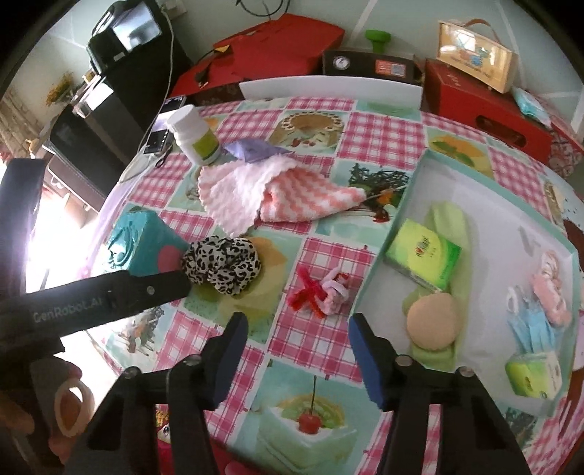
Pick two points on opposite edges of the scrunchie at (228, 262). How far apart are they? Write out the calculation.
True size ≈ 5.5 cm
Opposite edges: (219, 292), (223, 238)
Size in pixels = √((223 − 219)² + (292 − 238)²) = 54 px
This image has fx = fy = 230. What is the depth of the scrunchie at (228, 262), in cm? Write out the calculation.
Depth = focal length × true size ÷ size in pixels = 230 × 5.5 ÷ 54 = 23.4 cm
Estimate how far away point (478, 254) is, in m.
0.182
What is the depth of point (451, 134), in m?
0.256
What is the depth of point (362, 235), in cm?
22.3
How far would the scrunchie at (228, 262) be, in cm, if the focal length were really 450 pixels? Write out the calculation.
Depth = focal length × true size ÷ size in pixels = 450 × 5.5 ÷ 54 = 45.8 cm
